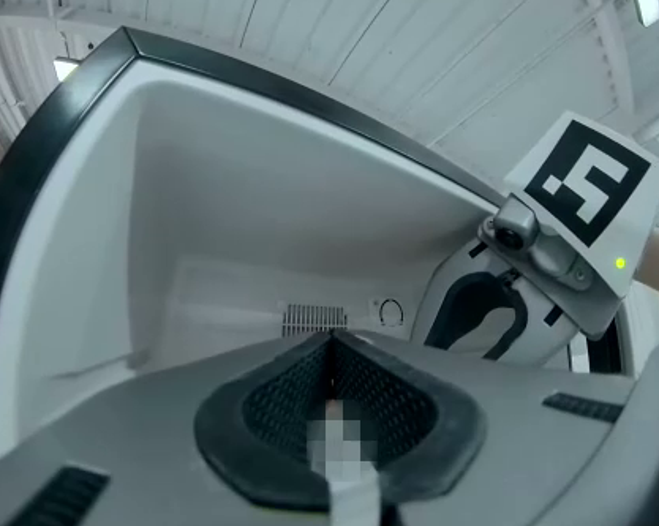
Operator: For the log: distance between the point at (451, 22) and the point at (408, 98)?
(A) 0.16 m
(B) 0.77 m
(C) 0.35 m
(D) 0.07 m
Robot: (B) 0.77 m
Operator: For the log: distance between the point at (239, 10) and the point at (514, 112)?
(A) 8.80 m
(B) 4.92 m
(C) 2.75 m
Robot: (C) 2.75 m
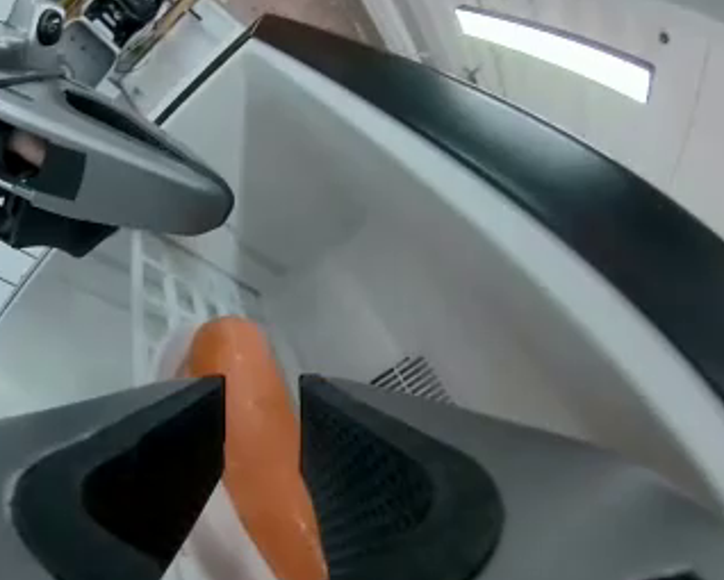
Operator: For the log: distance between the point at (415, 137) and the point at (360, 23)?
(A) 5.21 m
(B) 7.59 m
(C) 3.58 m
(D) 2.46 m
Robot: (C) 3.58 m
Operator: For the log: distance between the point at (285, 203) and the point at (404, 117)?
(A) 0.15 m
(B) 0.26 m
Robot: (A) 0.15 m
